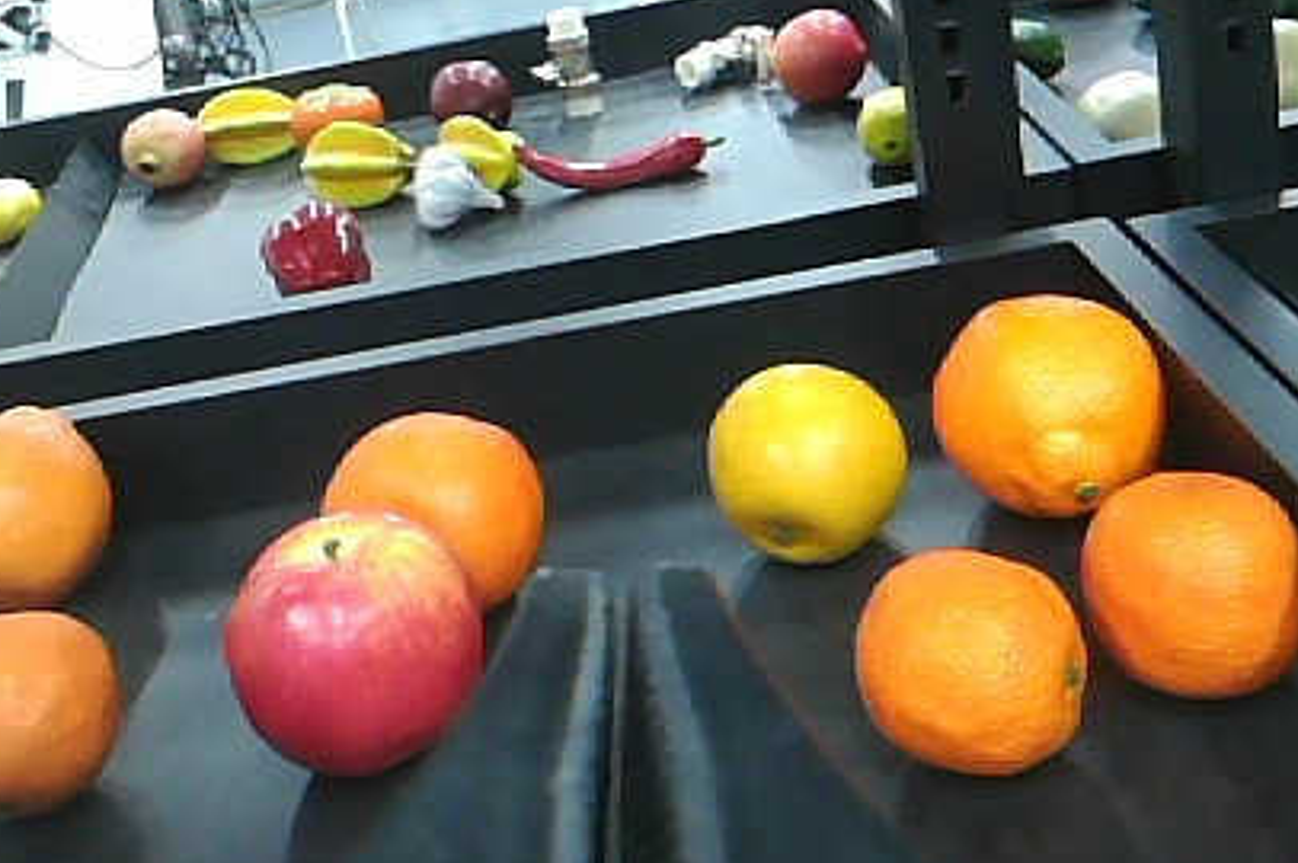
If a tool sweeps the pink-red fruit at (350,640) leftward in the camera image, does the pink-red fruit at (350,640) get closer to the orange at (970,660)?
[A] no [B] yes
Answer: A
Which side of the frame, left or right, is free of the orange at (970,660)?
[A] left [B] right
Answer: A
